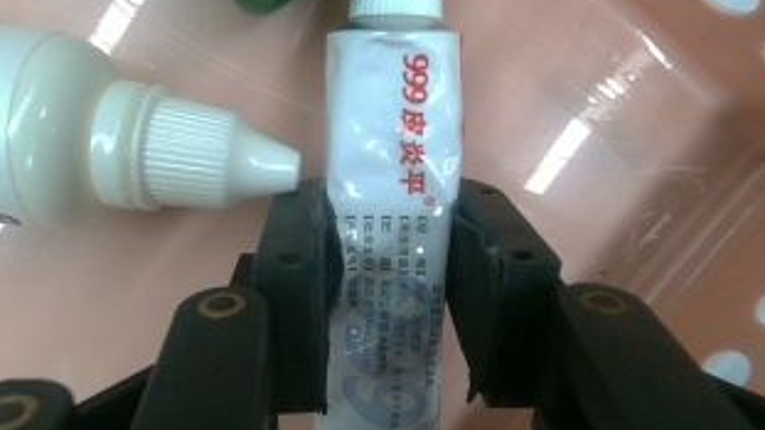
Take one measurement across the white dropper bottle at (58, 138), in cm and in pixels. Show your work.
Real size ≈ 2.8 cm
Opposite edges: (45, 221), (75, 37)
Size in pixels = √((75 − 45)² + (221 − 37)²) = 186 px
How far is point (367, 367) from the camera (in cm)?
9.3
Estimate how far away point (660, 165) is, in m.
0.106
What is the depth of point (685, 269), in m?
0.111
